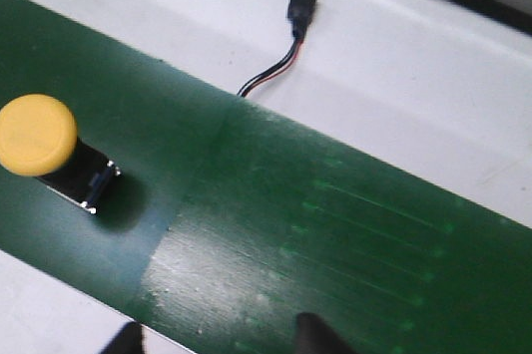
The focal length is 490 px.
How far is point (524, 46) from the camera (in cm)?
37.0
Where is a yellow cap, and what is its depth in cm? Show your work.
Position in the image: (33, 131)
Endpoints: (33, 94), (33, 176)
Size in pixels = 176 - 94 = 82 px
True size ≈ 3.4 cm
Distance = focal length · true size / size in pixels = 490 · 3.4 / 82 = 20.3 cm
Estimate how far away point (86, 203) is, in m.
0.257
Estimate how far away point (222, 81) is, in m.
0.370
